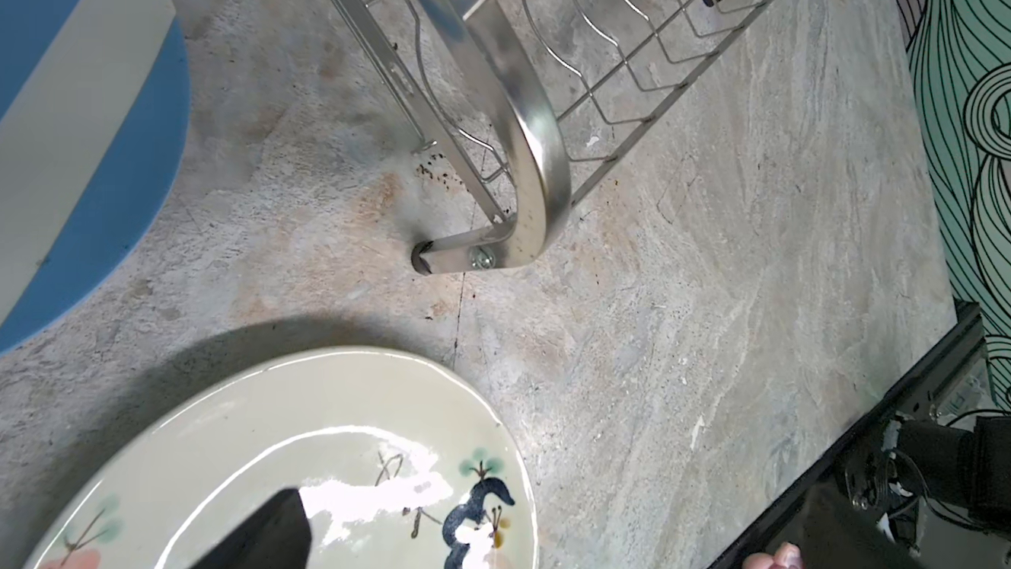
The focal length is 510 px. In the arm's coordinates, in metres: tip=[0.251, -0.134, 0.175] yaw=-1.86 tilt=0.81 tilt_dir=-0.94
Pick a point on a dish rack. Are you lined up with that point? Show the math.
Dish rack: pixel (542, 4)
Going straight down, the gripper lands at: (356, 392)
Error right in the picture: about 0.102 m
Error up in the picture: about 0.207 m
Picture right, in the arm's axes = (cos(yaw), sin(yaw)) = (cos(-1.86), sin(-1.86)) = (-0.285, -0.958)
Picture up, in the arm's axes = (-sin(yaw), cos(yaw)) = (0.958, -0.285)
Move = error right * picture right + error up * picture up = 0.102 * (-0.285, -0.958) + 0.207 * (0.958, -0.285) = (0.169, -0.157) m
New position = tip + move = (0.251, -0.134) + (0.169, -0.157) = (0.420, -0.291) m
Distance to move = sqrt(0.169^2 + (-0.157)^2) = 0.231 m
Lined up (within 0.02 m)? 0.231 >= 0.02, so no
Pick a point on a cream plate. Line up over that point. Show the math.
Cream plate: pixel (364, 426)
Going straight down, the gripper lands at: (356, 392)
Error right in the picture: about 0.006 m
Error up in the picture: about -0.016 m
Picture right, in the arm's axes = (cos(yaw), sin(yaw)) = (cos(-1.86), sin(-1.86)) = (-0.285, -0.958)
Picture up, in the arm's axes = (-sin(yaw), cos(yaw)) = (0.958, -0.285)
Move = error right * picture right + error up * picture up = 0.006 * (-0.285, -0.958) + (-0.016) * (0.958, -0.285) = (-0.017, -0.001) m
New position = tip + move = (0.251, -0.134) + (-0.017, -0.001) = (0.234, -0.135) m
Distance to move = sqrt((-0.017)^2 + (-0.001)^2) = 0.017 m
Lined up before the move (within 0.02 m)? 0.017 < 0.02, so yes
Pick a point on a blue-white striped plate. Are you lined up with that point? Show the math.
Blue-white striped plate: pixel (14, 71)
Going straight down, the gripper lands at: (356, 392)
Error right in the picture: about -0.119 m
Error up in the picture: about 0.110 m
Picture right, in the arm's axes = (cos(yaw), sin(yaw)) = (cos(-1.86), sin(-1.86)) = (-0.285, -0.958)
Picture up, in the arm's axes = (-sin(yaw), cos(yaw)) = (0.958, -0.285)
Move = error right * picture right + error up * picture up = -0.119 * (-0.285, -0.958) + 0.110 * (0.958, -0.285) = (0.139, 0.083) m
New position = tip + move = (0.251, -0.134) + (0.139, 0.083) = (0.390, -0.051) m
Distance to move = sqrt(0.139^2 + 0.083^2) = 0.162 m
Lined up (within 0.02 m)? 0.162 >= 0.02, so no
